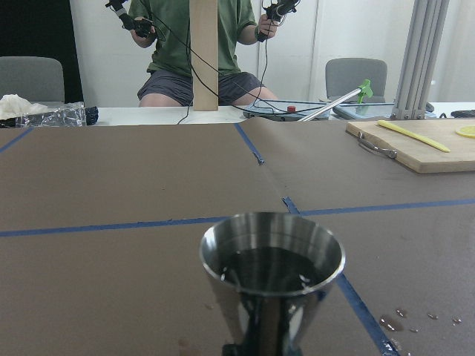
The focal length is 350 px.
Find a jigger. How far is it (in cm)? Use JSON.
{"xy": [272, 265], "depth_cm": 17.0}
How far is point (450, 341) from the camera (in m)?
0.223
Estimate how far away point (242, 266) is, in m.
0.170
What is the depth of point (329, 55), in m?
2.668
